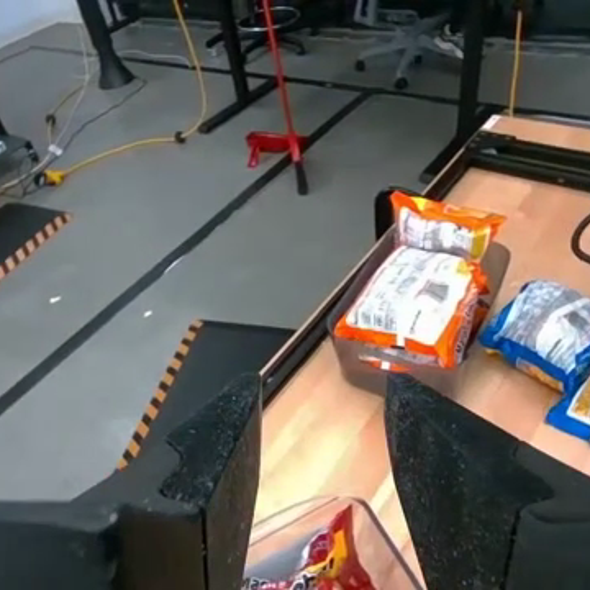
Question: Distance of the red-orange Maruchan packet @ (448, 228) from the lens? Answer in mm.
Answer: 544 millimeters.

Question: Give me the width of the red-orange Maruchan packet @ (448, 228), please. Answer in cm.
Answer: 5.0 centimeters.

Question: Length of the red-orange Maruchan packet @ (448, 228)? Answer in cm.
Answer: 10.0 centimeters.

